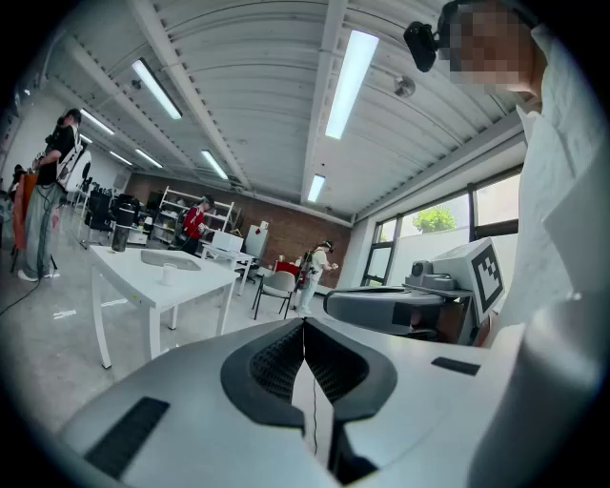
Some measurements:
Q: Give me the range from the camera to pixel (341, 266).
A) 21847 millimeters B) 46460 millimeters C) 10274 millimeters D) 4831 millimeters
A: D
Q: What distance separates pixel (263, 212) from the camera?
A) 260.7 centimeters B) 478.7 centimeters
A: B
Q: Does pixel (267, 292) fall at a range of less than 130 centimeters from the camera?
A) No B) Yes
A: A
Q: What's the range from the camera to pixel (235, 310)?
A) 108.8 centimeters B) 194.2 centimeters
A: B
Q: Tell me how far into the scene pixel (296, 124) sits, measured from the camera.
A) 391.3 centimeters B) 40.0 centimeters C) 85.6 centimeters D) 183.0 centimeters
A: D
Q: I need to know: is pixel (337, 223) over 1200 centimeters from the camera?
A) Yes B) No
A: B
